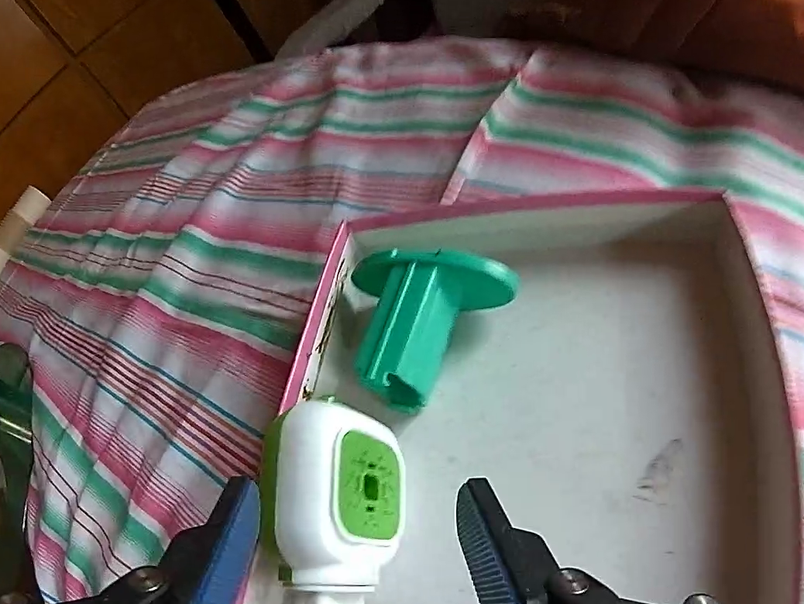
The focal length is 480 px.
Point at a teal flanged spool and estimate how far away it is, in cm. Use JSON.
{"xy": [422, 315], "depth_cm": 17.7}
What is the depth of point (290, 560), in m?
0.138
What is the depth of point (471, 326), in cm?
20.4
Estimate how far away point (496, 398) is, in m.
0.182
